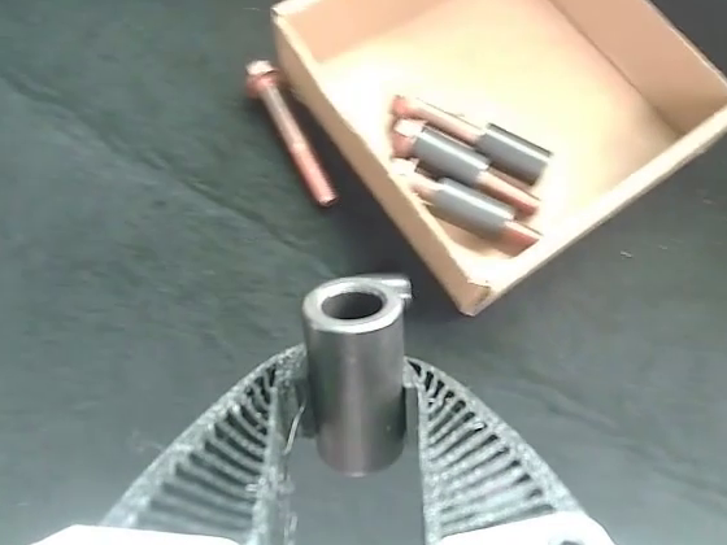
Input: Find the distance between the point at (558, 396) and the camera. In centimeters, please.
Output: around 26.8 centimeters
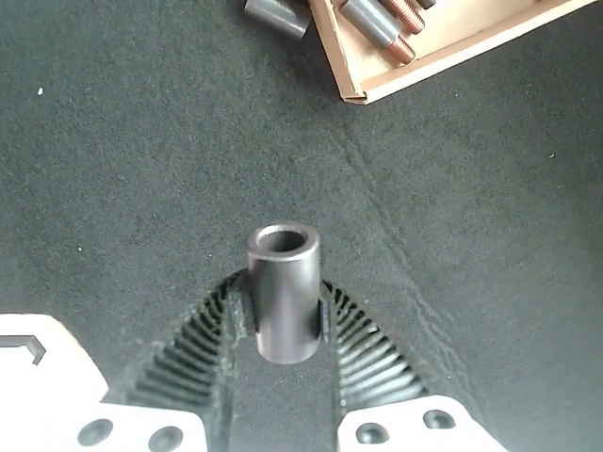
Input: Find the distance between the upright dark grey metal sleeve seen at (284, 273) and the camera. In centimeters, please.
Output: around 11.2 centimeters
